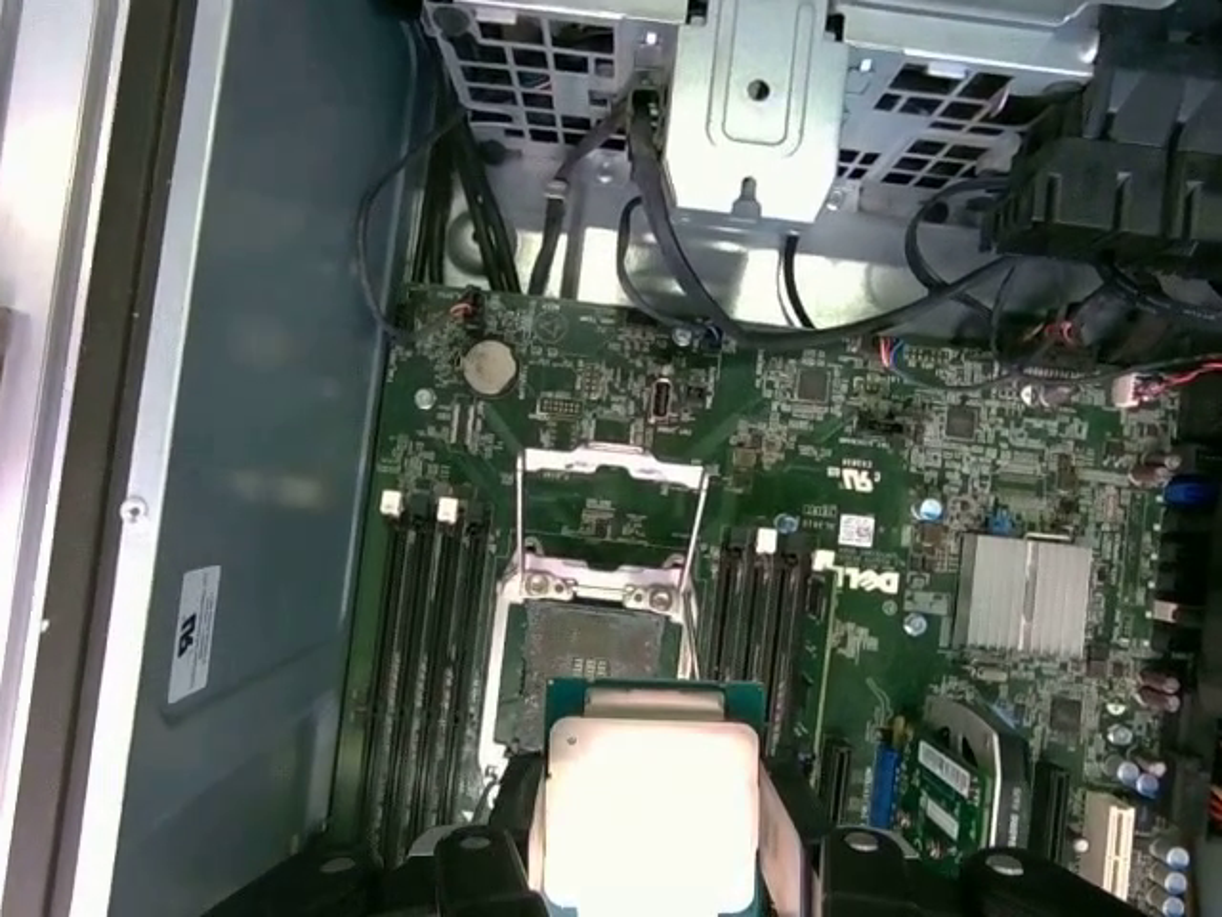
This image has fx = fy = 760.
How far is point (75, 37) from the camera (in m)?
0.316
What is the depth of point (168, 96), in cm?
14.0
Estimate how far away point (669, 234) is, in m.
0.225
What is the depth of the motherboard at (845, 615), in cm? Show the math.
True size ≈ 30.3 cm
Opposite edges: (359, 569), (1148, 644)
Size in the image = √((1148 - 359)² + (644 - 569)²) = 793 px
Depth = focal length · true size / size in the image = 760 · 30.3 / 793 = 29.0 cm
